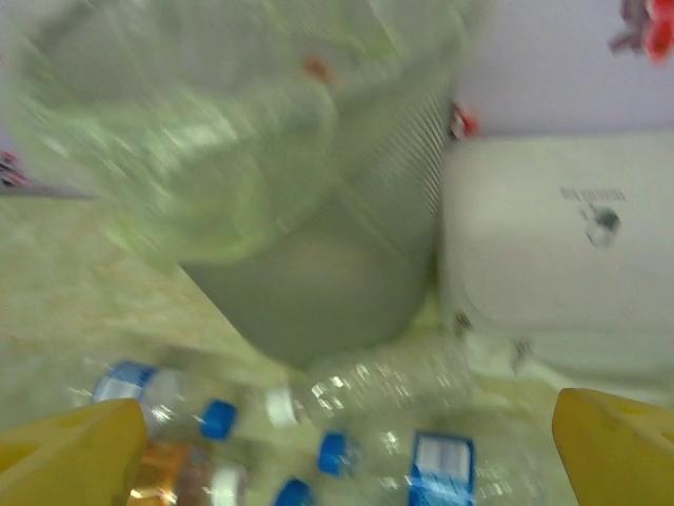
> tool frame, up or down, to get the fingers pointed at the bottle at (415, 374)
down
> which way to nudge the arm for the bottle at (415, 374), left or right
right
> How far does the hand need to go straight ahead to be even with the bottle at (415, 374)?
17.9 cm
